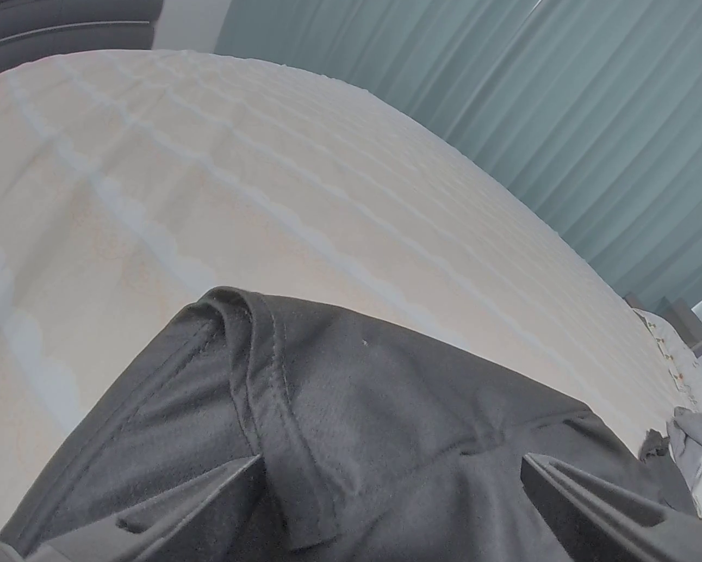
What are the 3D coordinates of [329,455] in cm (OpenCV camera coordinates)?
(-0.9, 6.0, 8.7)

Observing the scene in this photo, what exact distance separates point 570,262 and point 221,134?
83.5 centimetres

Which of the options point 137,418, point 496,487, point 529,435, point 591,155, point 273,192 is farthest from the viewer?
point 591,155

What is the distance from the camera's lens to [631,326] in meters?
0.60

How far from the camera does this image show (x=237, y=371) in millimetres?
97

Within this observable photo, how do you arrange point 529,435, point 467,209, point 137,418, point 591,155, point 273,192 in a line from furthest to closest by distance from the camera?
point 591,155, point 467,209, point 273,192, point 529,435, point 137,418

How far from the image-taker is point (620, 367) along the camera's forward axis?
311 mm

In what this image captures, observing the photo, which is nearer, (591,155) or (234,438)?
(234,438)

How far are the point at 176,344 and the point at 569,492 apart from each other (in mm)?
137

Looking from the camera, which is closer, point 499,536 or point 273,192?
point 499,536

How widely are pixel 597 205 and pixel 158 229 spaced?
158.0cm

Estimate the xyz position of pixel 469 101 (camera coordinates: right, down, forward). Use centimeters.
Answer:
(51.8, -85.5, 114.3)

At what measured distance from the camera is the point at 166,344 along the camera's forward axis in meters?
0.10

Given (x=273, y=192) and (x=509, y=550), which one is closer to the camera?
(x=509, y=550)

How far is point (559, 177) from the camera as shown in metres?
1.08

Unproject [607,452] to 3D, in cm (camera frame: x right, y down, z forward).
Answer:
(20.6, 13.4, 14.3)

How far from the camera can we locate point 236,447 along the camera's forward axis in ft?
0.26

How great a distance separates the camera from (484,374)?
5.78 inches

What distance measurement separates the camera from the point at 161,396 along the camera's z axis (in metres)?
0.08

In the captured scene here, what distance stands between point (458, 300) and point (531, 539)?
166 millimetres

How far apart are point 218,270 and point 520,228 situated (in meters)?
0.60

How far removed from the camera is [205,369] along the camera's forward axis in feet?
0.30

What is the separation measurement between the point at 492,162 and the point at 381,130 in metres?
0.94
